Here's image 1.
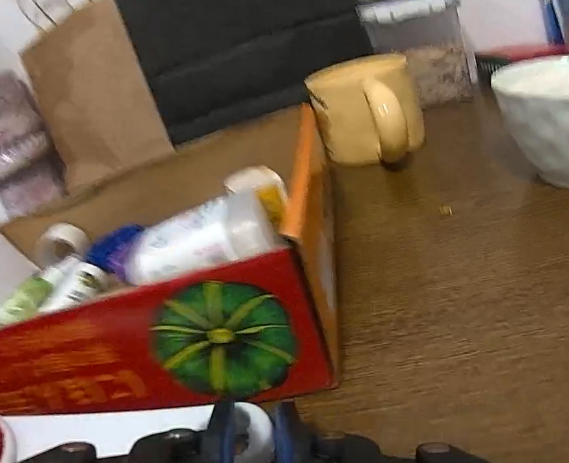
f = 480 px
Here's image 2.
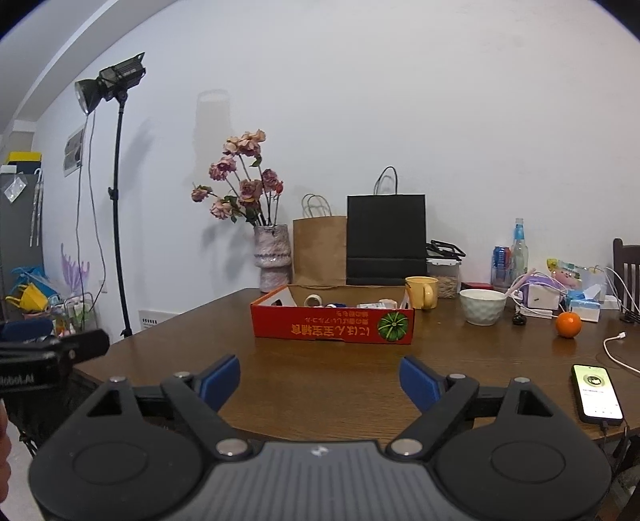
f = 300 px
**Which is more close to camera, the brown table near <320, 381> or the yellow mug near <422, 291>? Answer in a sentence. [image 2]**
Of the yellow mug near <422, 291> and the brown table near <320, 381>, the one nearer the lens is the brown table.

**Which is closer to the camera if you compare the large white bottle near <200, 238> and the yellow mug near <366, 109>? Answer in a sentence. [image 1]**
Comparing the large white bottle near <200, 238> and the yellow mug near <366, 109>, the smaller distance from the camera belongs to the large white bottle.

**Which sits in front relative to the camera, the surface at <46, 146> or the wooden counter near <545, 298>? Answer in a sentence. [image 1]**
Out of the surface at <46, 146> and the wooden counter near <545, 298>, closest to the camera is the wooden counter near <545, 298>.

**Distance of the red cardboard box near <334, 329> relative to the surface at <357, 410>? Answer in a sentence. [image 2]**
The surface at <357, 410> and the red cardboard box near <334, 329> sit about 236mm from each other.

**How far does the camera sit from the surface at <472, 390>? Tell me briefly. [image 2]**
The surface at <472, 390> is at a depth of 79mm.

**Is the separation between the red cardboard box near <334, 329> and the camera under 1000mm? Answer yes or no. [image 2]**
yes

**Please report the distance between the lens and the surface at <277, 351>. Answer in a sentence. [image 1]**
The camera sees the surface at <277, 351> at a depth of 181mm.

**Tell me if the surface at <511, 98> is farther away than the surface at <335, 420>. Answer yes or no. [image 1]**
yes

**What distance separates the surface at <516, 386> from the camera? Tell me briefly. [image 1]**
The depth of the surface at <516, 386> is 161mm.

